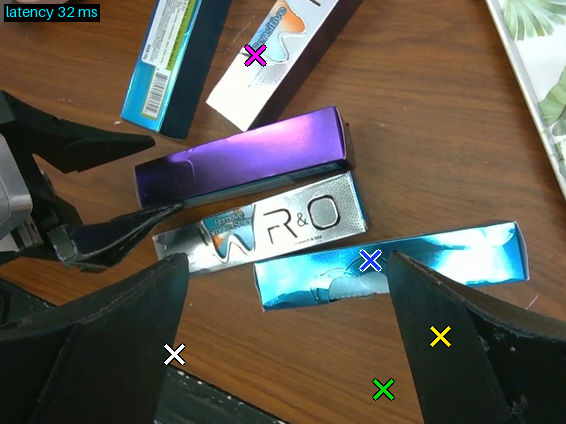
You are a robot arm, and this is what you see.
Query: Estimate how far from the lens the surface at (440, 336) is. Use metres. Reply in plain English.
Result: I'd estimate 0.096 meters.
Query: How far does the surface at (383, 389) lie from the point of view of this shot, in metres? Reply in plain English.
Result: The surface at (383, 389) sits about 0.296 meters away.
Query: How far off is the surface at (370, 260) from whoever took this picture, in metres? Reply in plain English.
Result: Approximately 0.249 meters.
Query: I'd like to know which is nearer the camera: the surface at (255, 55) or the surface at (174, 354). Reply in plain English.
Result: The surface at (255, 55) is nearer the lens.
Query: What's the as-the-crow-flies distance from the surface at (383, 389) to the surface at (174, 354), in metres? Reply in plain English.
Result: 0.210 meters or so.
